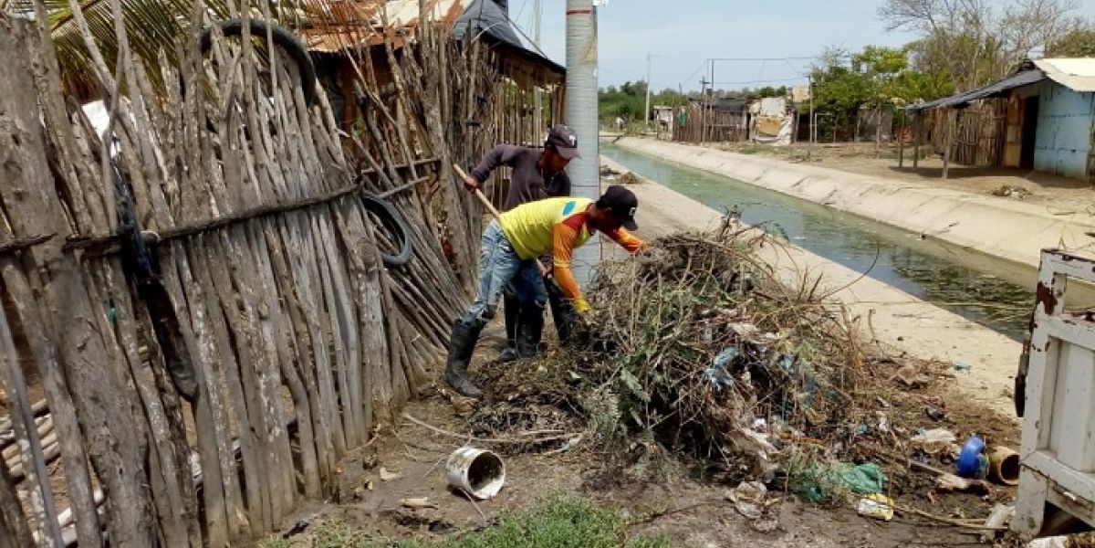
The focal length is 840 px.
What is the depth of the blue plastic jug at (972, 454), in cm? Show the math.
Opposite edges: (972, 434), (969, 478)
Physical span: about 21.6 cm
Apparent span = sqrt((972 - 969)^2 + (478 - 434)^2) = 44 px
Depth = focal length * physical span / apparent span = 840 * 21.6 / 44 = 412.4 cm
